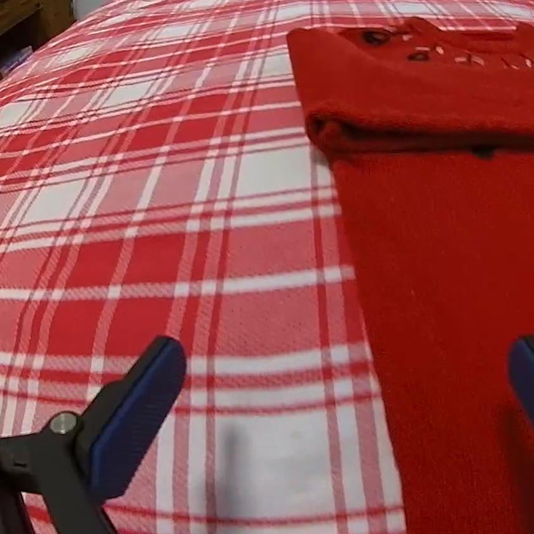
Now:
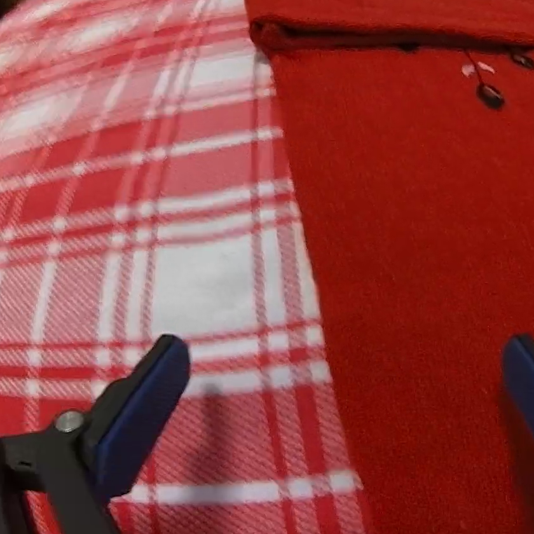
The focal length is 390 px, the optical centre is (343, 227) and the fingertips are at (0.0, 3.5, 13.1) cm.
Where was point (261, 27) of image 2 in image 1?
[321, 125]
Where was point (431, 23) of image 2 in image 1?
[505, 120]
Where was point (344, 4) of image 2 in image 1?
[408, 90]
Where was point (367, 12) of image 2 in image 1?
[434, 102]
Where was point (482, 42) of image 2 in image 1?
out of view
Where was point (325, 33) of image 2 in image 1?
[392, 134]
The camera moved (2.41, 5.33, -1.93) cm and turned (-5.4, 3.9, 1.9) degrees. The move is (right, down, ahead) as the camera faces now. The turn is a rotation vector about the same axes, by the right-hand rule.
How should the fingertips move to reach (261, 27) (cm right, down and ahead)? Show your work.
Same point in image 1: (321, 125)
Lens distortion: too large to triangulate
Depth by eye ≈ 23.3 cm
Right of the camera ≈ -5.5 cm
Down from the camera ≈ -13.5 cm
Offset = (right, down, depth) − fingertips = (-5.5, -13.5, 23.3) − (0.0, 3.5, 13.1) = (-5.5, -17.0, 10.2) cm
Would closing now pinch that exact spot? no
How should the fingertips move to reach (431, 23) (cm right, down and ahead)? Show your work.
Same point in image 1: (505, 120)
Lens distortion: too large to triangulate
Depth by eye ≈ 24.6 cm
Right of the camera ≈ 6.3 cm
Down from the camera ≈ -14.6 cm
Offset = (right, down, depth) − fingertips = (6.3, -14.6, 24.6) − (0.0, 3.5, 13.1) = (6.3, -18.1, 11.5) cm
Would closing now pinch that exact spot? no
